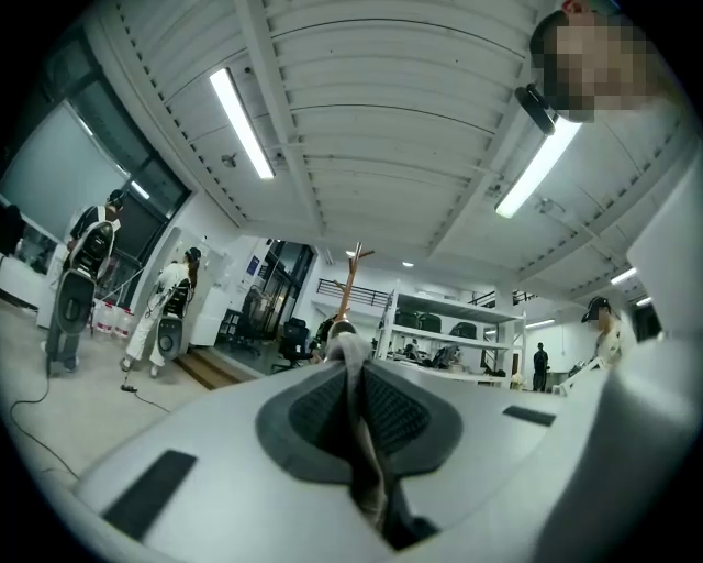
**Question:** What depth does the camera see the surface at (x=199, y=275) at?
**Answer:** It's 6.5 feet away.

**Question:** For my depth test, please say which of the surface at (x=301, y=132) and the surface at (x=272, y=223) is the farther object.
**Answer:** That's the surface at (x=272, y=223).

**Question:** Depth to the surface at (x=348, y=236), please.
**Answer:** 9.0 feet from the camera.

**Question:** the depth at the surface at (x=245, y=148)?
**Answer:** Approximately 3.8 feet.

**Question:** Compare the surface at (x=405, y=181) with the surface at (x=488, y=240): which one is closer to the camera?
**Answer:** The surface at (x=405, y=181), by the look of it.

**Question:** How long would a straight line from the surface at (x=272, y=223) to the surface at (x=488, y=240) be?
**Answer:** Close to 12.3 feet.

